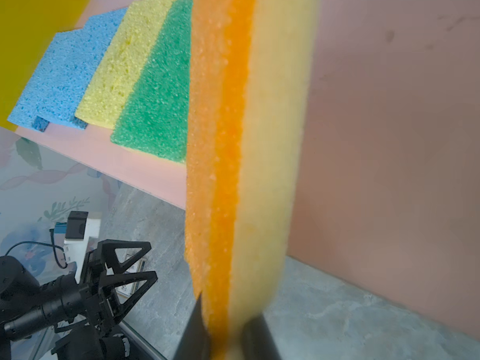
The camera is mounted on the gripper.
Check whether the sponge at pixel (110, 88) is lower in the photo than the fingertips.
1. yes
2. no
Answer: 2. no
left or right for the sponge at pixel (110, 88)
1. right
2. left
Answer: 2. left
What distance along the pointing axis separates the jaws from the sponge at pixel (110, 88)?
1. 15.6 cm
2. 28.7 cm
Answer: 1. 15.6 cm
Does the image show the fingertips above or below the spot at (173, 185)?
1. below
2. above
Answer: 1. below
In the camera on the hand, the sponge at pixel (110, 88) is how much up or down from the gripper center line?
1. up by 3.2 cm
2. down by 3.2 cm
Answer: 1. up by 3.2 cm
